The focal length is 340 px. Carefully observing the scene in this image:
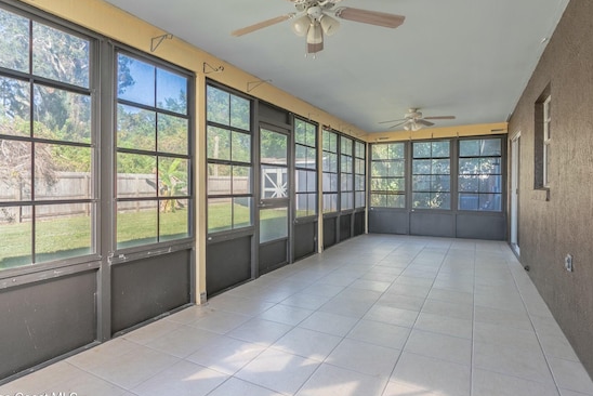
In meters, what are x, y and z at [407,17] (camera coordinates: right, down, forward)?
(1.00, -1.64, 3.15)

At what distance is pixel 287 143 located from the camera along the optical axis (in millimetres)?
5834

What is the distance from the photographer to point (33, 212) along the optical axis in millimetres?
2417

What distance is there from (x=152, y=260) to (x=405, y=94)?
4.68 meters

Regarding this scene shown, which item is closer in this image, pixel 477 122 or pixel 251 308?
pixel 251 308

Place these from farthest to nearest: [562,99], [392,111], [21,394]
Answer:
[392,111] → [562,99] → [21,394]

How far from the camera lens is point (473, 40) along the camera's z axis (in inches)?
145

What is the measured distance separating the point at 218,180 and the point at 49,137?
1.97m

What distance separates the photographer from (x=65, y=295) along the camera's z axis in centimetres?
263

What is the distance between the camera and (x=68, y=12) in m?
2.53

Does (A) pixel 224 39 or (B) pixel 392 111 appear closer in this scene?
(A) pixel 224 39

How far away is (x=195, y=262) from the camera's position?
3866mm

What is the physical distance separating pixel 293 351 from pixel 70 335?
178cm

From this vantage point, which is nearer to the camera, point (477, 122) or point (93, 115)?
point (93, 115)

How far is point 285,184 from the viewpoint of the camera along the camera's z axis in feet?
19.0

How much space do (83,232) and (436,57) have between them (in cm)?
420

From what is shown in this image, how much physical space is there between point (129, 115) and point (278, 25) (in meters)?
1.64

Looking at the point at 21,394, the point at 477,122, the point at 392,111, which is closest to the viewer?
the point at 21,394

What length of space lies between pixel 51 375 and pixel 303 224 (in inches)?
179

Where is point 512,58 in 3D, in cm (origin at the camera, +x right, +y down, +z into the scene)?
(260, -168, 427)

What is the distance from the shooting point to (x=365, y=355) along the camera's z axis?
2.78m

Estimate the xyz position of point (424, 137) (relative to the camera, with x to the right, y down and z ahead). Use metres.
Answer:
(3.35, -1.59, 9.21)

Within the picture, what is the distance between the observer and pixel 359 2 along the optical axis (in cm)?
288
